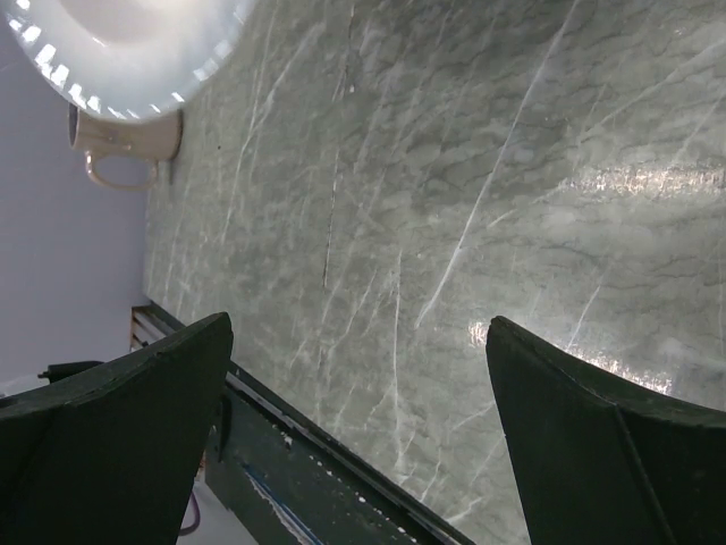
The plate near [125, 59]: still ahead of the fingertips after they advance 5 inches in the direction they face?
no
From the wrist camera, does the plate near [125, 59] show up left or right of the gripper?
left
